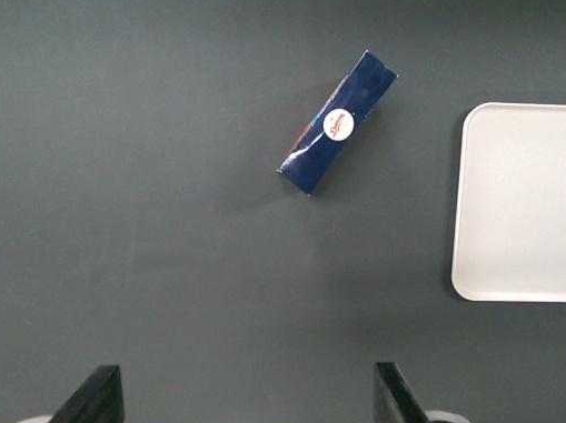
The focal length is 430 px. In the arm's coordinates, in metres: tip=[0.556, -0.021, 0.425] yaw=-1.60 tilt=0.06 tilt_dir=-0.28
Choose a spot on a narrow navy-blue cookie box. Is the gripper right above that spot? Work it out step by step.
Narrow navy-blue cookie box: pixel (338, 137)
Where the gripper would land: (260, 231)
Gap right in the picture ~ 0.084 m
Gap up in the picture ~ 0.111 m
Picture right, in the arm's axes = (cos(yaw), sin(yaw)) = (cos(-1.60), sin(-1.60)) = (-0.029, -1.000)
Picture up, in the arm's axes = (-sin(yaw), cos(yaw)) = (1.000, -0.029)
Move = gap right * picture right + gap up * picture up = 0.084 * (-0.029, -1.000) + 0.111 * (1.000, -0.029) = (0.109, -0.087) m
Goal = tip + move = (0.556, -0.021) + (0.109, -0.087) = (0.665, -0.108) m
Distance to move = sqrt(0.109**2 + (-0.087)**2) = 0.139 m
Lined up (within 0.02 m)? 0.139 >= 0.02, so no
